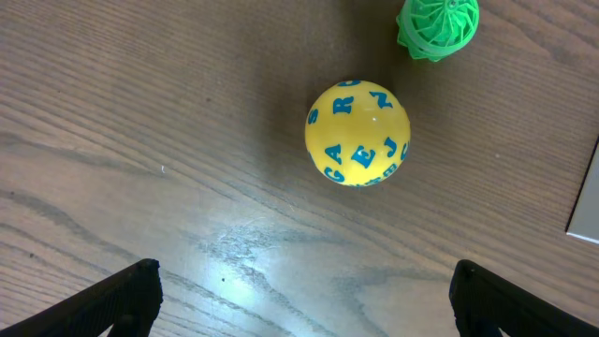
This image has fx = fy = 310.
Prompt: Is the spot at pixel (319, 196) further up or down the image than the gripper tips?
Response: up

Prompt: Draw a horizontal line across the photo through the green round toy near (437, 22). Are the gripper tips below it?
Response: yes

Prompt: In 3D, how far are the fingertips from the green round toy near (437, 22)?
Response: around 0.190 meters

